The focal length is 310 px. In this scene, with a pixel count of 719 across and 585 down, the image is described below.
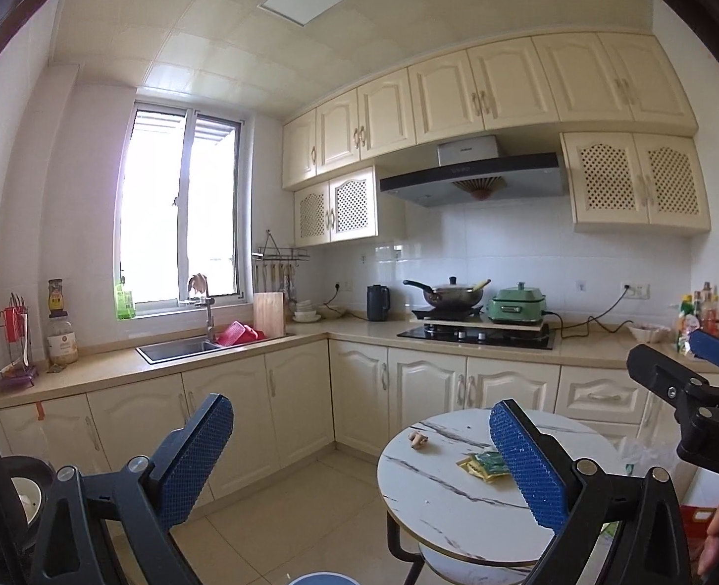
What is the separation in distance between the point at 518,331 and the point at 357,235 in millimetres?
1233

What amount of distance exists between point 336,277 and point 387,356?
1.093 m

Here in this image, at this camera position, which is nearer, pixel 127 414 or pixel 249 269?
pixel 127 414

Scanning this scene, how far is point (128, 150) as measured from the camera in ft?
5.028

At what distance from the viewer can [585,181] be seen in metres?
1.213

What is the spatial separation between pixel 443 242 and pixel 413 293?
0.425 m

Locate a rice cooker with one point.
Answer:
(23, 495)

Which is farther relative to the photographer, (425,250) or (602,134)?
(425,250)

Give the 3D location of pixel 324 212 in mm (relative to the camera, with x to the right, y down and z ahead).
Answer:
(-262, -597, 2354)

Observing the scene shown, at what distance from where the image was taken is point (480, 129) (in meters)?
1.456

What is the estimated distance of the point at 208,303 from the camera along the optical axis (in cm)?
182.6

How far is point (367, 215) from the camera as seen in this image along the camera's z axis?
2.109 m

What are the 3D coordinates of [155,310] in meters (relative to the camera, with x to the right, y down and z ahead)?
(-1.225, 0.092, 1.643)

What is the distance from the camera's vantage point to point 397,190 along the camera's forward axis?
178.9 cm

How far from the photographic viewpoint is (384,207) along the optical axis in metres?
2.124

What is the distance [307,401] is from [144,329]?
42.04 inches

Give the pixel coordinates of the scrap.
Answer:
(419, 440)

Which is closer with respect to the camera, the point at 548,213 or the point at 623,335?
the point at 623,335

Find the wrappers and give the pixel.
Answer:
(483,463)

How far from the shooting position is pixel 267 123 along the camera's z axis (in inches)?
92.65
